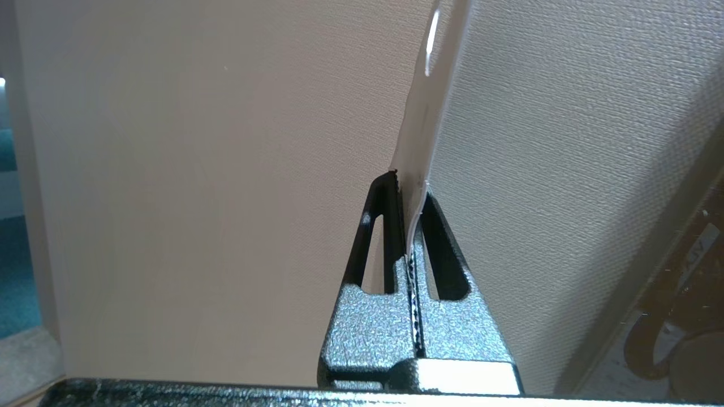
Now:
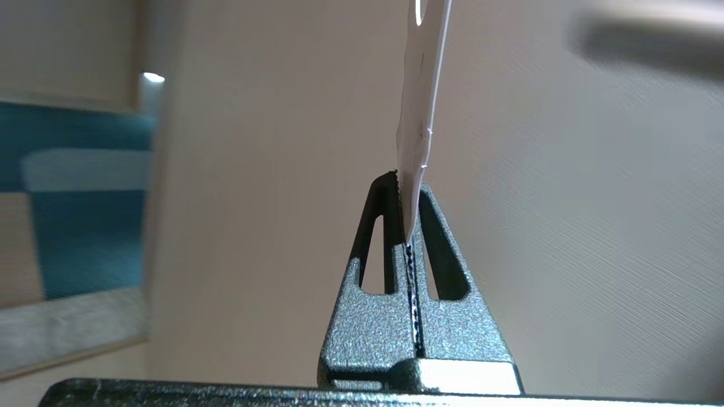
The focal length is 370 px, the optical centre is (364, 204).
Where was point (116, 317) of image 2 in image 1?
[20, 367]
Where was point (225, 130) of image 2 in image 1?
[95, 125]
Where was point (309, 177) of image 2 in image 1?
[201, 160]
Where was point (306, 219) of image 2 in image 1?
[207, 207]
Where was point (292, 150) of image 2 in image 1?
[175, 132]
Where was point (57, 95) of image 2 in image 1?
out of view
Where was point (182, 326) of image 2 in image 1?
[102, 355]
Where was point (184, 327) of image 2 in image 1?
[104, 356]
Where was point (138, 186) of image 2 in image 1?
[15, 212]
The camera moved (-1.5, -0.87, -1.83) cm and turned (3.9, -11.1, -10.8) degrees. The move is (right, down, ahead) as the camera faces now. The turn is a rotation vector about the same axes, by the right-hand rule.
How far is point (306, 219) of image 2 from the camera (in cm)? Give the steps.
Same point in image 1: (207, 207)
Lens distortion: small
Without the rotation = (207, 207) rotated by (-3.9, 11.1, 10.8) degrees = (285, 210)
Disparity in x = 285 − 306 = -21 px
Pixels from centre = 285 − 364 = -79 px
Depth = (focal length × move right − pixels from centre × move ahead) / disparity = (370 × (-1.5) − (-79) × (-1.83)) / (-21) = (-555 − 144.57) / (-21) = -699.57 / (-21) = 33.3 cm
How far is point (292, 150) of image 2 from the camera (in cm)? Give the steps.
Same point in image 1: (175, 132)
Lens distortion: small
Without the rotation = (175, 132) rotated by (-3.9, 11.1, 10.8) degrees = (272, 137)
Disparity in x = 272 − 292 = -20 px
Pixels from centre = 272 − 364 = -92 px
Depth = (focal length × move right − pixels from centre × move ahead) / disparity = (370 × (-1.5) − (-92) × (-1.83)) / (-20) = (-555 − 168.36) / (-20) = -723.36 / (-20) = 36.2 cm
